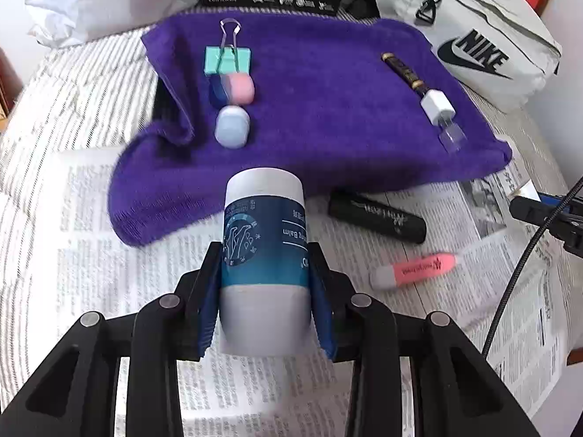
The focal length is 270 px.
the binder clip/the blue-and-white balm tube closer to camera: the blue-and-white balm tube
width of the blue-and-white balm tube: 0.034 m
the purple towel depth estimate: 0.238 m
